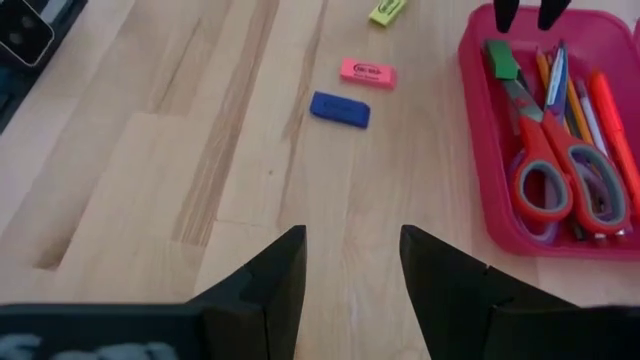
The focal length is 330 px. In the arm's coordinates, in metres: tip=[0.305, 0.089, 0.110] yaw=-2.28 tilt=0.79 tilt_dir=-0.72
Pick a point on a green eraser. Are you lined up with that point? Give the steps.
Green eraser: pixel (505, 65)
Going straight down, the gripper lands at: (335, 285)
Gap right in the image ≈ 0.152 m
Gap up in the image ≈ 0.183 m
Image right, in the arm's axes = (cos(yaw), sin(yaw)) = (cos(-2.28), sin(-2.28)) = (-0.651, -0.759)
Image up, in the arm's axes = (-sin(yaw), cos(yaw)) = (0.759, -0.651)
Move = gap right × image right + gap up × image up = 0.152 × (-0.651, -0.759) + 0.183 × (0.759, -0.651) = (0.040, -0.235) m
Target = tip + move = (0.305, 0.089) + (0.040, -0.235) = (0.345, -0.146) m
Length of the move = √(0.040² + (-0.235)²) = 0.238 m
Lined up (within 0.02 m)? 0.238 ≥ 0.02, so no
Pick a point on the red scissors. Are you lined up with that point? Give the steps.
Red scissors: pixel (556, 151)
Going straight down, the gripper lands at: (335, 285)
Gap right in the image ≈ 0.166 m
Gap up in the image ≈ 0.092 m
Image right, in the arm's axes = (cos(yaw), sin(yaw)) = (cos(-2.28), sin(-2.28)) = (-0.651, -0.759)
Image up, in the arm's axes = (-sin(yaw), cos(yaw)) = (0.759, -0.651)
Move = gap right × image right + gap up × image up = 0.166 × (-0.651, -0.759) + 0.092 × (0.759, -0.651) = (-0.038, -0.186) m
Target = tip + move = (0.305, 0.089) + (-0.038, -0.186) = (0.267, -0.097) m
Length of the move = √((-0.038)² + (-0.186)²) = 0.190 m
Lined up (within 0.02 m)? 0.190 ≥ 0.02, so no
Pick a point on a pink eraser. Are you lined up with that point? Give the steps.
Pink eraser: pixel (367, 74)
Going straight down, the gripper lands at: (335, 285)
Gap right in the image ≈ 0.031 m
Gap up in the image ≈ 0.178 m
Image right, in the arm's axes = (cos(yaw), sin(yaw)) = (cos(-2.28), sin(-2.28)) = (-0.651, -0.759)
Image up, in the arm's axes = (-sin(yaw), cos(yaw)) = (0.759, -0.651)
Move = gap right × image right + gap up × image up = 0.031 × (-0.651, -0.759) + 0.178 × (0.759, -0.651) = (0.115, -0.139) m
Target = tip + move = (0.305, 0.089) + (0.115, -0.139) = (0.420, -0.050) m
Length of the move = √(0.115² + (-0.139)²) = 0.180 m
Lined up (within 0.02 m)? 0.180 ≥ 0.02, so no
